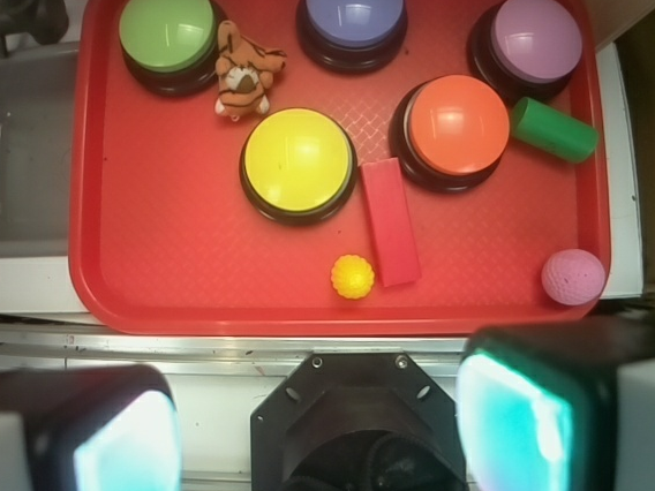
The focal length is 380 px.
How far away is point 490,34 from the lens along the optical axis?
0.897 feet

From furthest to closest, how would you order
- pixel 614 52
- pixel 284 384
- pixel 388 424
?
pixel 614 52
pixel 284 384
pixel 388 424

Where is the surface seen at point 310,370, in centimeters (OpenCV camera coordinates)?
(-1.2, 8.7, 26.3)

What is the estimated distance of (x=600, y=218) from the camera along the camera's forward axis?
28.8 centimetres

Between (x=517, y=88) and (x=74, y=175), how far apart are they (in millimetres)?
335

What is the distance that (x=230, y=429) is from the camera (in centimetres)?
27.5

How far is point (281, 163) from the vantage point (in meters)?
0.253

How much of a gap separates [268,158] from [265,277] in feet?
0.287

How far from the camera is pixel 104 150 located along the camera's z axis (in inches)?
11.17

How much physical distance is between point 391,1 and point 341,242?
178mm

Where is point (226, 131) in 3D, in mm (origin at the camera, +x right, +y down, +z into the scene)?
(-77, -87, 288)

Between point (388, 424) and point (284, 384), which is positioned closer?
point (388, 424)

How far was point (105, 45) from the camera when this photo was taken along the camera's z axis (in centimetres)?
28.5

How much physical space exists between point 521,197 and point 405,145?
0.351 ft

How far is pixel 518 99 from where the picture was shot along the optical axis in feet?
0.948

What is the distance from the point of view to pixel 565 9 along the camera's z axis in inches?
10.78

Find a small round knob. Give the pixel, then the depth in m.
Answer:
(353, 278), 0.266 m
